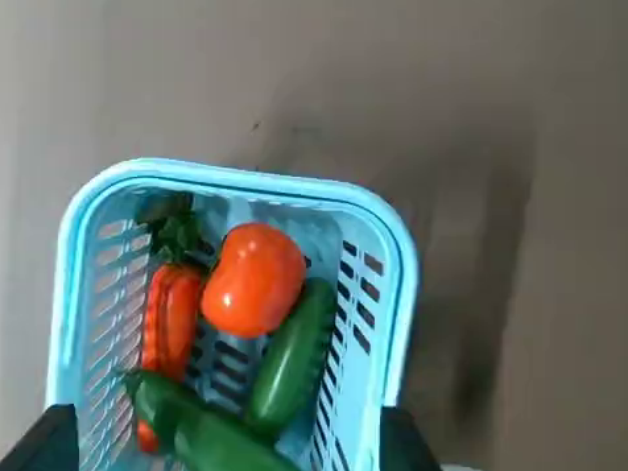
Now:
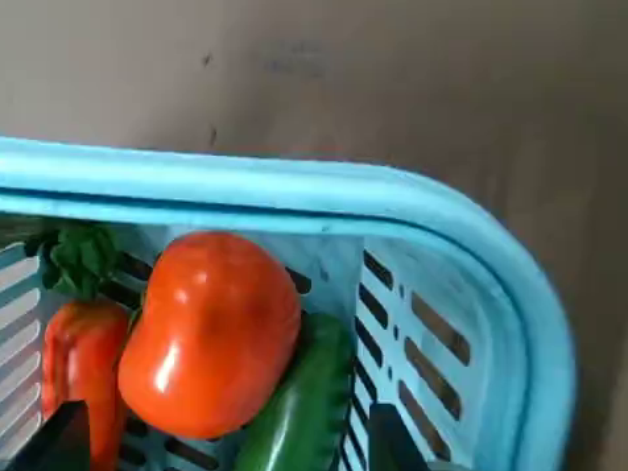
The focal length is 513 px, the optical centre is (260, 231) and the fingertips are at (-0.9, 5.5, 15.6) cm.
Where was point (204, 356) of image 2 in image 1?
[252, 286]
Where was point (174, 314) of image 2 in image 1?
[237, 262]
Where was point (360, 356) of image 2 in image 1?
[339, 302]
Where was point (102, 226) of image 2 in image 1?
[193, 216]
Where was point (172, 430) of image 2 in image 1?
[228, 330]
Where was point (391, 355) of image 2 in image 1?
[354, 291]
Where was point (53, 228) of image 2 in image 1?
[164, 217]
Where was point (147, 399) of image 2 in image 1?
[217, 309]
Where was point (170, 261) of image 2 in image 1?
[235, 235]
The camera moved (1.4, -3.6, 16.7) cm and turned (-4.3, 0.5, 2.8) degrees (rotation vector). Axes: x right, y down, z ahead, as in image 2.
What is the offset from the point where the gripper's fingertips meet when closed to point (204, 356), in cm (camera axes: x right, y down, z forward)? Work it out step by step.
In image 1: (252, 286)
Lens distortion: small
Corrected for the turn = (252, 286) rotated by (4.3, -0.5, -2.8) degrees = (249, 248)
Disparity in y = 248 - 356 = -108 px
Pixels from centre = 248 - 231 = 17 px
Depth = (focal length * move down - pixels from centre * move ahead) / disparity = (513 * (-3.6) - 17 * 16.7) / (-108) = (-1846.8 - 283.9) / (-108) = -2130.7 / (-108) = 19.7 cm
Right of the camera = (x - centre x) * depth / focal length = (204 - 260) * 19.7 / 513 = -2.2 cm
Down from the camera = (y - centre y) * depth / focal length = (356 - 231) * 19.7 / 513 = 4.8 cm
Offset = (right, down, depth) - fingertips = (-2.2, 4.8, 19.7) - (-0.9, 5.5, 15.6) = (-1.3, -0.7, 4.1) cm
Is that point where the fingertips would close? no
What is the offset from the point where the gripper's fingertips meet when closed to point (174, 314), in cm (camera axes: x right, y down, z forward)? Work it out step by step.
In image 1: (237, 262)
Lens distortion: small
Corrected for the turn = (237, 262) rotated by (4.3, -0.5, -2.8) degrees = (233, 225)
Disparity in y = 225 - 314 = -89 px
Pixels from centre = 225 - 231 = -6 px
Depth = (focal length * move down - pixels from centre * move ahead) / disparity = (513 * (-3.6) - (-6) * 16.7) / (-89) = (-1846.8 - (-100.2)) / (-89) = -1746.6 / (-89) = 19.6 cm
Right of the camera = (x - centre x) * depth / focal length = (174 - 260) * 19.6 / 513 = -3.3 cm
Down from the camera = (y - centre y) * depth / focal length = (314 - 231) * 19.6 / 513 = 3.2 cm
Offset = (right, down, depth) - fingertips = (-3.3, 3.2, 19.6) - (-0.9, 5.5, 15.6) = (-2.4, -2.3, 4.0) cm
Is that point where the fingertips would close? no
